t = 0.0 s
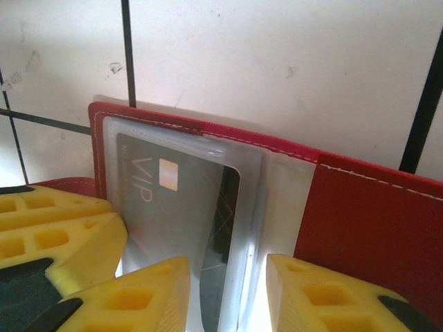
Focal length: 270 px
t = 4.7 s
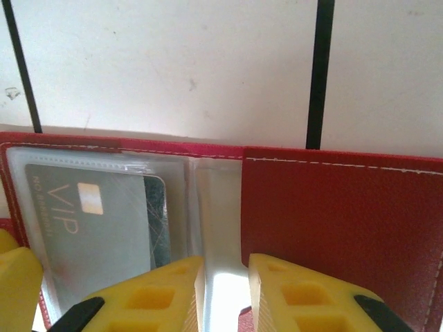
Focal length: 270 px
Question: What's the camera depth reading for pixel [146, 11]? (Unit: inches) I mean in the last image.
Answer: 3.1 inches

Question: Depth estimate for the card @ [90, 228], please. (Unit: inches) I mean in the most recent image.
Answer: 3.9 inches

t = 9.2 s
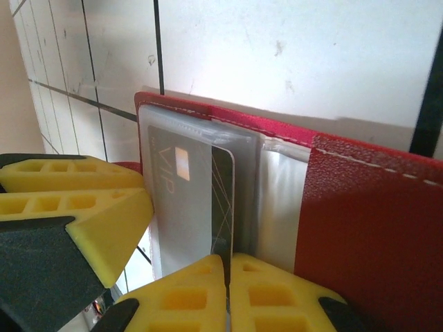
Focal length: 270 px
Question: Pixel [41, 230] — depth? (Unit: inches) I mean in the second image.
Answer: 4.3 inches

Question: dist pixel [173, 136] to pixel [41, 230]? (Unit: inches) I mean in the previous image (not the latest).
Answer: 2.7 inches

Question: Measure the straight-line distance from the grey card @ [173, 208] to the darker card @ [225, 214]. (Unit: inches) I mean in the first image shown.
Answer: 0.9 inches

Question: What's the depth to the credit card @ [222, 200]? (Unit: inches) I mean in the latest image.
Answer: 3.3 inches

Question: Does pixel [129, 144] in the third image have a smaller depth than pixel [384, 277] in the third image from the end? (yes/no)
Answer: no

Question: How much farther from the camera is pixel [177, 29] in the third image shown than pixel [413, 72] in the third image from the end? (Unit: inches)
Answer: 1.4 inches

